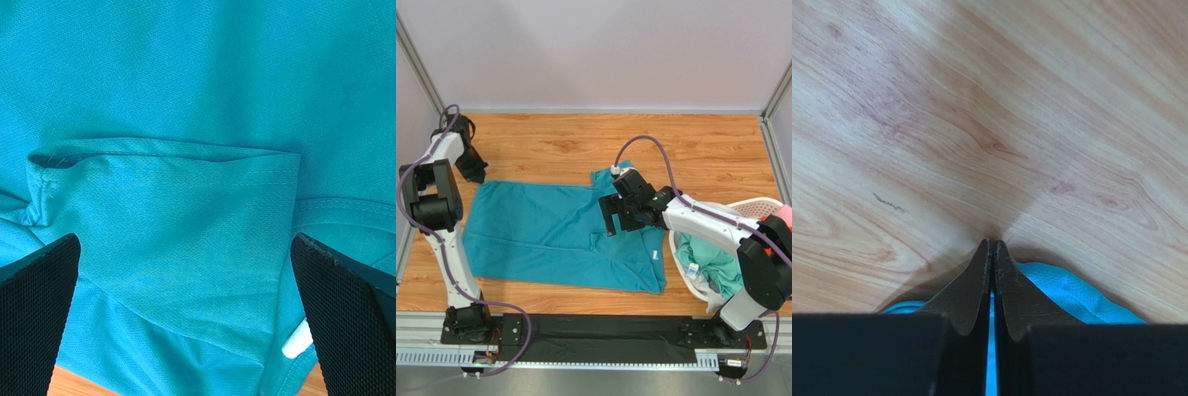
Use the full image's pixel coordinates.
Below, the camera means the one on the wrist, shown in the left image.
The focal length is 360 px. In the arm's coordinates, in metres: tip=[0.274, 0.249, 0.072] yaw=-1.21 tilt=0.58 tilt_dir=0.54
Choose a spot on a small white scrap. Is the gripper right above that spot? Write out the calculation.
Small white scrap: at (296, 340)
Going straight down, the gripper lands at: (200, 197)
Offset right in the picture ≈ 0.060 m
Offset up in the picture ≈ -0.090 m
Picture right, in the arm's axes = (cos(yaw), sin(yaw)) = (cos(-1.21), sin(-1.21)) = (0.353, -0.936)
Picture up, in the arm's axes = (-sin(yaw), cos(yaw)) = (0.936, 0.353)
Move = offset right * picture right + offset up * picture up = 0.060 * (0.353, -0.936) + (-0.090) * (0.936, 0.353) = (-0.063, -0.088) m
Goal = tip + move = (0.274, 0.249) + (-0.063, -0.088) = (0.211, 0.161) m
Distance to move = sqrt((-0.063)^2 + (-0.088)^2) = 0.108 m
Lined up (within 0.02 m)? 0.108 >= 0.02, so no
